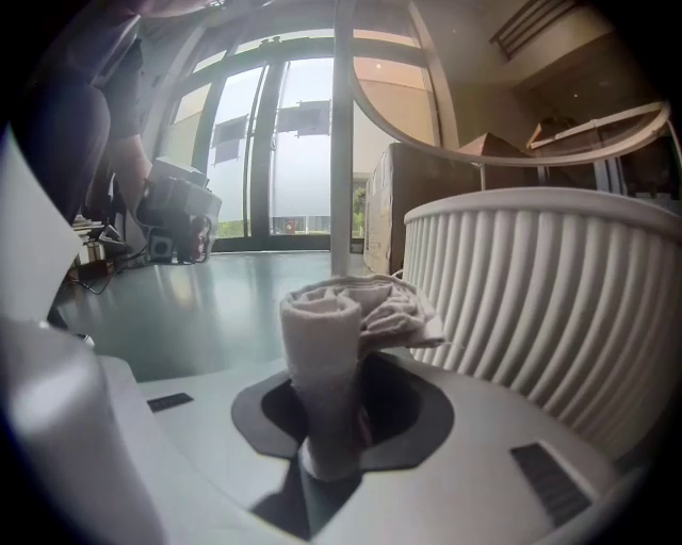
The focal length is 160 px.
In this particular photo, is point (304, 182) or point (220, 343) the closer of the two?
point (220, 343)

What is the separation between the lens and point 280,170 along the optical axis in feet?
4.373

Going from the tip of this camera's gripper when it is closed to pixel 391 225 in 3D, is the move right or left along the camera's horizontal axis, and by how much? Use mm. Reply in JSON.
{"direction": "right", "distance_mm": 159}

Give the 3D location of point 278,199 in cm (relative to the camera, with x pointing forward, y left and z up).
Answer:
(139.7, 62.2, 69.4)

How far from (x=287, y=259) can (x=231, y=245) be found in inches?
35.72

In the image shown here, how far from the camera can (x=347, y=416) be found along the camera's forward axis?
77 millimetres

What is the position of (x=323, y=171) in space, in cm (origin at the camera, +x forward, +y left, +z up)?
(135.5, 19.2, 93.8)

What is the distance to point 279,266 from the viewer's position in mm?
849

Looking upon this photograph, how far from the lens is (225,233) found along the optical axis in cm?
145.1

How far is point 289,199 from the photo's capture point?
4.596ft

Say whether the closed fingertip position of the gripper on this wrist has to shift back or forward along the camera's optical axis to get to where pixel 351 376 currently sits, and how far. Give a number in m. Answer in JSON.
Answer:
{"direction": "back", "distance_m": 0.033}

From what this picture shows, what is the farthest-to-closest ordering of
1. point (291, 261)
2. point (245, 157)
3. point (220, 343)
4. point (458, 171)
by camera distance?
point (245, 157) > point (291, 261) > point (458, 171) > point (220, 343)

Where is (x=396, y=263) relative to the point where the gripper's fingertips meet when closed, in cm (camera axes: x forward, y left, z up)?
(40.9, -18.1, 8.2)

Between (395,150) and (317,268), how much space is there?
61.7 centimetres

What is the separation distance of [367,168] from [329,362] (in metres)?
1.667

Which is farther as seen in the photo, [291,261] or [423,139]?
[423,139]

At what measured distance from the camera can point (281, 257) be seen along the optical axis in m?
1.165

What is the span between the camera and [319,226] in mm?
1472

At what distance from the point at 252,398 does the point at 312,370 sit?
29mm

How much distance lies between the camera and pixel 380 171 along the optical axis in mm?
555

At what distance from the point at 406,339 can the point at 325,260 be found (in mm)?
979

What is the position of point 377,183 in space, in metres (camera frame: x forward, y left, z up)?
(0.618, -0.141, 0.372)

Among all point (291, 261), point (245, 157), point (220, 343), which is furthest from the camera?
point (245, 157)

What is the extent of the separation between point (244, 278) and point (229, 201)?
1299mm

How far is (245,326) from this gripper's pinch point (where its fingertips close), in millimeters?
280

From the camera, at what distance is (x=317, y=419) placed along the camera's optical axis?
72 mm

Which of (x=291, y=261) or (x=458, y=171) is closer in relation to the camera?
(x=458, y=171)
